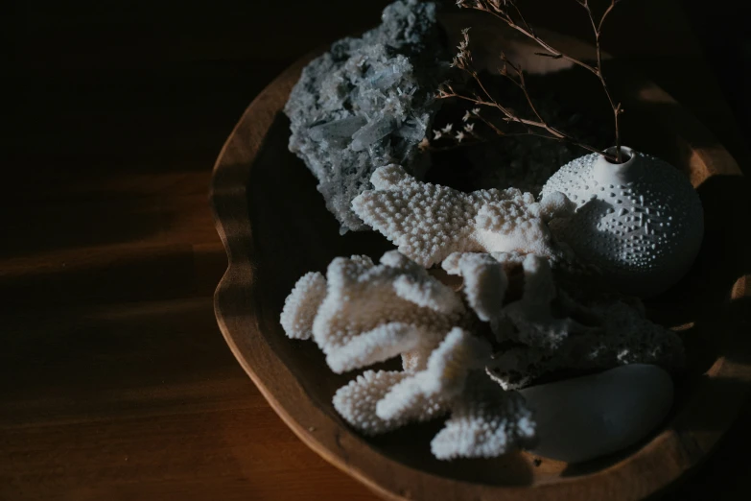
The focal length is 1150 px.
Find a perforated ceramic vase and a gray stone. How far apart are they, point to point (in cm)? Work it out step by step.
Perforated ceramic vase: pixel (631, 220), depth: about 60.3 cm
Gray stone: pixel (599, 412), depth: about 56.5 cm
Offset across the image: about 9.9 cm
Depth offset = 60.3 - 56.5 = 3.8 cm
Straight-line distance = sqrt(offset across the image^2 + depth offset^2) = sqrt(9.9^2 + 3.8^2) = 10.6 cm
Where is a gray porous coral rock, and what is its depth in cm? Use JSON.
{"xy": [425, 350], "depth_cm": 56.2}
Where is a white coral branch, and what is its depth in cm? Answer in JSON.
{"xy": [456, 218], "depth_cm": 62.5}
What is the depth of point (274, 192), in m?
0.698
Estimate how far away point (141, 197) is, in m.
0.759
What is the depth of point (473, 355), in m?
0.543
